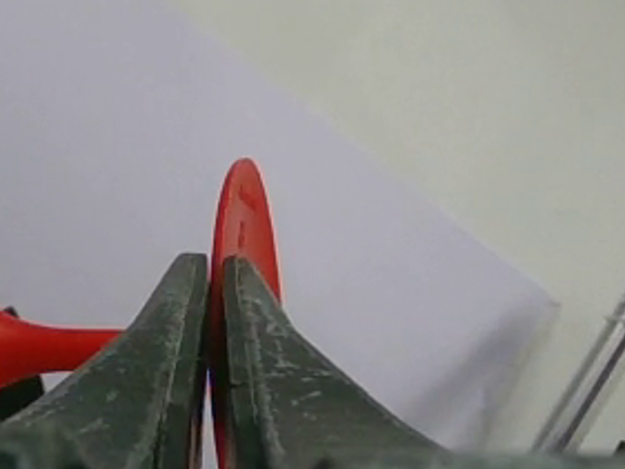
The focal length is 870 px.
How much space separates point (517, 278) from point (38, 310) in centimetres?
56.7

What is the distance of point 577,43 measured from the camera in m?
1.132

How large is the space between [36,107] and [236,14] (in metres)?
0.263

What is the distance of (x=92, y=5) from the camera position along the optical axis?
3.074 feet

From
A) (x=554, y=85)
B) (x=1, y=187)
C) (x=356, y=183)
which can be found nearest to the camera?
(x=1, y=187)

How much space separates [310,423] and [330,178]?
94.0 cm

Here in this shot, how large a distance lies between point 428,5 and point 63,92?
463mm

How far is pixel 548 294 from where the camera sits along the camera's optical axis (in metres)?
1.106

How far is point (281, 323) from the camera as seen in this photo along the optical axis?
0.360 feet

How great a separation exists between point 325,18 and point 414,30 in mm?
114

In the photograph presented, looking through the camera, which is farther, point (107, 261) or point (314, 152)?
point (314, 152)

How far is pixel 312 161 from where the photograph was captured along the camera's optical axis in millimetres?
1009

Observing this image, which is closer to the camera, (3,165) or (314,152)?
(3,165)

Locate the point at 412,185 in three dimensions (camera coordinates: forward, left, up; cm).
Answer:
(106.4, -11.8, 6.0)

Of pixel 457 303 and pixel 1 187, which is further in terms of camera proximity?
pixel 457 303

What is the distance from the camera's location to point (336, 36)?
1050 mm

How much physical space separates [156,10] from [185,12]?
3.7 cm

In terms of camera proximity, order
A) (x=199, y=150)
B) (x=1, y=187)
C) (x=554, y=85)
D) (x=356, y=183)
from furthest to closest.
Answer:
(x=554, y=85), (x=356, y=183), (x=199, y=150), (x=1, y=187)

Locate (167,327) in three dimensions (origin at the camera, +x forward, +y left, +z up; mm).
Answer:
(105, 18, -11)

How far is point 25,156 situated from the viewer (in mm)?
908

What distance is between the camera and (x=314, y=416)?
0.269 feet

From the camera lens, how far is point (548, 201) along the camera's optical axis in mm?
1115

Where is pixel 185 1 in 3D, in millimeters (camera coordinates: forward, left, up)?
(996, 149, 274)
